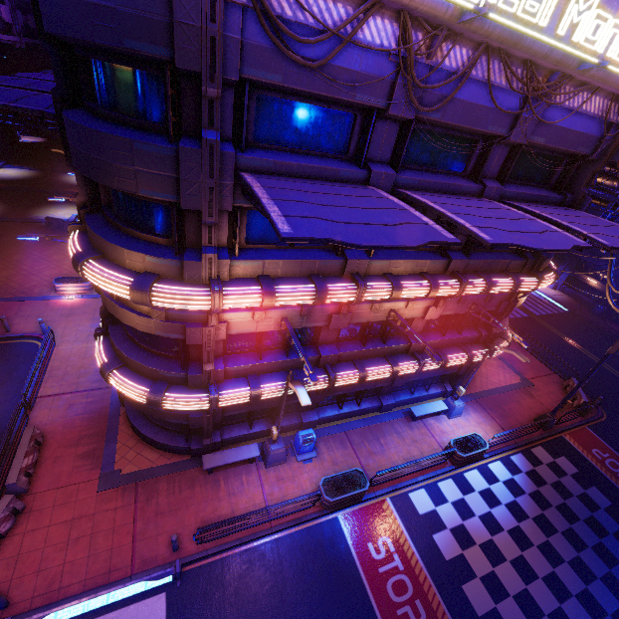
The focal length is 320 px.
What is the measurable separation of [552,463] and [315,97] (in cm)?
2249

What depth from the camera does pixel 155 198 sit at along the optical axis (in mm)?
8234

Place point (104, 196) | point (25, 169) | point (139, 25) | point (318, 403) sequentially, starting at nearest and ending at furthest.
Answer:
point (139, 25) → point (104, 196) → point (318, 403) → point (25, 169)

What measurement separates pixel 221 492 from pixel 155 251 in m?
10.6

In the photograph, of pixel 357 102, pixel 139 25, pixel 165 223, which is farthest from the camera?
pixel 165 223

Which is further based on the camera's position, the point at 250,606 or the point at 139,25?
the point at 250,606

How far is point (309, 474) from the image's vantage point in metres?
15.1

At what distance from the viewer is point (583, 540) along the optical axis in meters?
15.1

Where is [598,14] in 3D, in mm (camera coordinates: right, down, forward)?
(7583, -7736, 8232)

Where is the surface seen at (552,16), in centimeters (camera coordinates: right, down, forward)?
(608, -732, 785)

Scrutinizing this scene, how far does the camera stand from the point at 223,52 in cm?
679

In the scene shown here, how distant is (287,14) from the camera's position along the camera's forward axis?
21.9 feet

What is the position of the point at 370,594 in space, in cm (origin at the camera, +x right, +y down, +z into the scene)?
(230, 1068, 1201)

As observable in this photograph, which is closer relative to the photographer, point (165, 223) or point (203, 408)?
point (165, 223)

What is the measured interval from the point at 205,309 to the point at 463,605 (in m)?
14.7

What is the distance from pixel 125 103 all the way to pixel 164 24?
2301mm

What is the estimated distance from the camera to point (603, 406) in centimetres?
2343

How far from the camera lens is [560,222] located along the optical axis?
10.3m

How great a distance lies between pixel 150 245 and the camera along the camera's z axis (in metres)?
9.44

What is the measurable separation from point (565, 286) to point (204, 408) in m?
45.9

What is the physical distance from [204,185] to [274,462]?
12482 mm

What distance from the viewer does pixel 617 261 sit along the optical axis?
34673 mm
